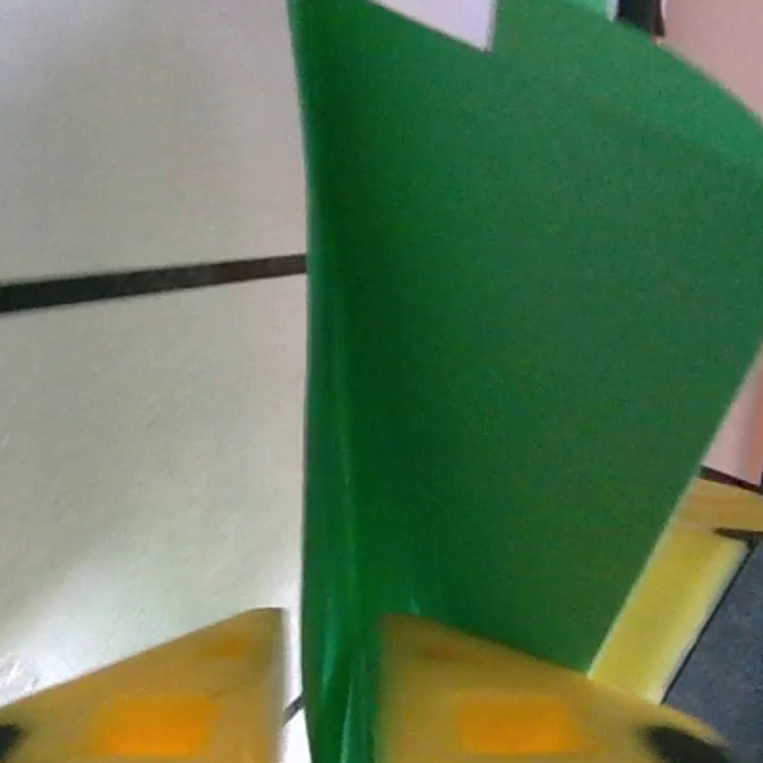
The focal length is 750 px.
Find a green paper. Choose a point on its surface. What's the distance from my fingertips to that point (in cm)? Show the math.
Where the fingertips would meet: pixel (328, 647), depth ≈ 9.4 cm
Green paper: pixel (562, 238), depth ≈ 6.8 cm
Ahead = object depth - fingertip depth = 6.8 - 9.4 = -2.6 cm
Right of the fingertips ≈ 2.1 cm
Down from the fingertips ≈ -4.7 cm
Straight-line distance = √(ahead² + right² + down²) = √((-2.6)² + 2.1² + (-4.7)²) = 5.8 cm
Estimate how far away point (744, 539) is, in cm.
11.2
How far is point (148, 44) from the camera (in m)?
0.10
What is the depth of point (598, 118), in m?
0.06
